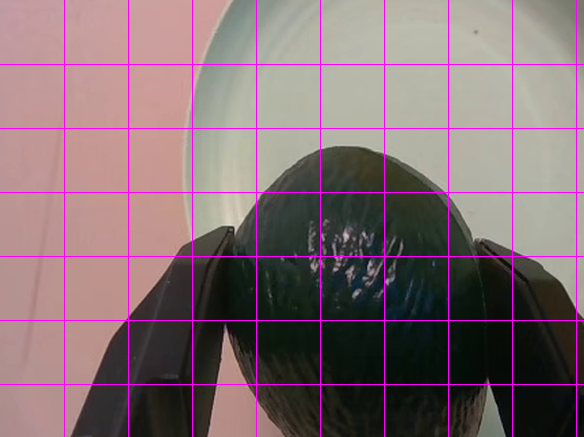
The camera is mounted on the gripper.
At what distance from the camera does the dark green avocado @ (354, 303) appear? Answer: ~9.5 cm
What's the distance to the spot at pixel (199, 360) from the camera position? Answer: ~8.9 cm
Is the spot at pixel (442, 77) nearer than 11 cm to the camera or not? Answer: No
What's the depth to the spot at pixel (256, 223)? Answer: ~11.0 cm
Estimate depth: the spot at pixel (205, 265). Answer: ~10.4 cm
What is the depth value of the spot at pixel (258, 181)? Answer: ~25.6 cm
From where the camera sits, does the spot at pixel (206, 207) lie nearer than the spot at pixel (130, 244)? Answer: Yes
